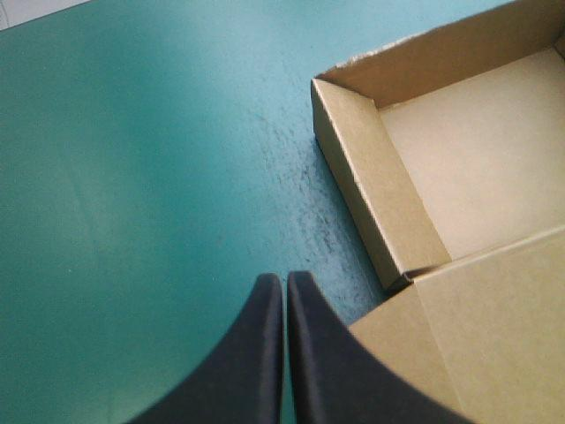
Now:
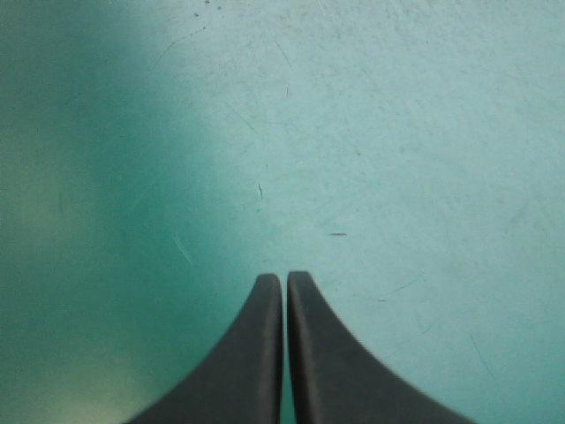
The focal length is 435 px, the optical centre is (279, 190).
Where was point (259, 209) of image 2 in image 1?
out of view
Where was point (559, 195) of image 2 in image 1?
out of view
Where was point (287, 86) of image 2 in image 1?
hidden
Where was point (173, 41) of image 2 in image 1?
hidden
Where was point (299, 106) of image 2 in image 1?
hidden
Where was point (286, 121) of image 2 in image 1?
hidden
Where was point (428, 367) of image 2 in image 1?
out of view
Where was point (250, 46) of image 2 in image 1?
hidden
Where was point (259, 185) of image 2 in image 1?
out of view
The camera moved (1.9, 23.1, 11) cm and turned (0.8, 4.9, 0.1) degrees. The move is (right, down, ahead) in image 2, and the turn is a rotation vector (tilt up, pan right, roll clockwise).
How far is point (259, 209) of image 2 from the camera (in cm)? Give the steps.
Same point in image 1: out of view, so can't triangulate
Depth ≈ 25.4 cm
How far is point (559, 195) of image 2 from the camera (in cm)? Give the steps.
Same point in image 1: out of view, so can't triangulate
Depth ≈ 25.0 cm
